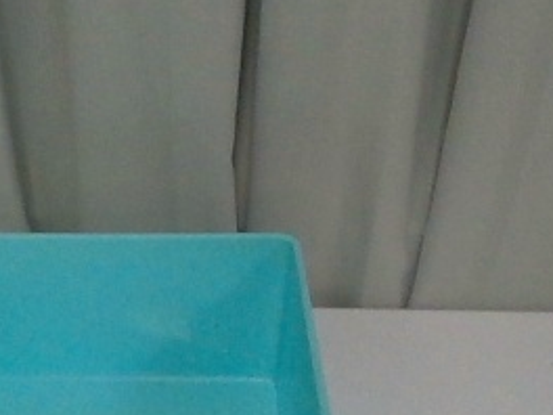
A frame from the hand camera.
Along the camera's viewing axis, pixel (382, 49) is 52.2 centimeters out.
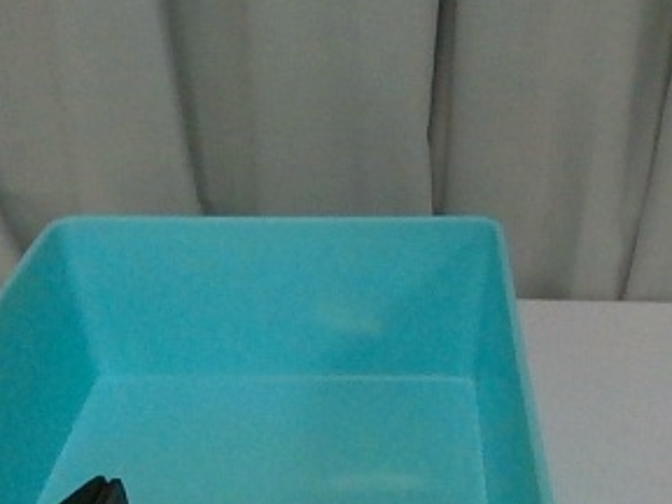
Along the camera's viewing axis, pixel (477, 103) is 53.5 centimeters out.
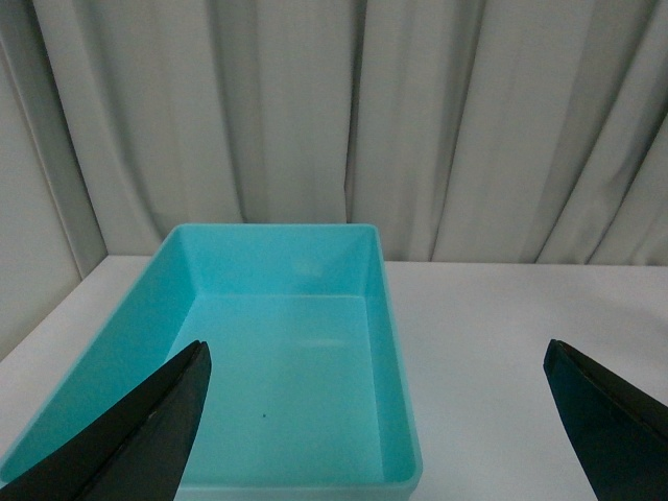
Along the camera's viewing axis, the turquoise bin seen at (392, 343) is 31.5 centimeters out.
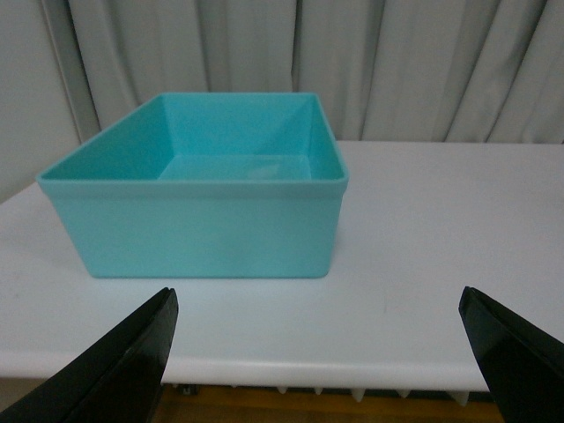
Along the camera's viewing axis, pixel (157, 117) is 52.2 centimeters out.
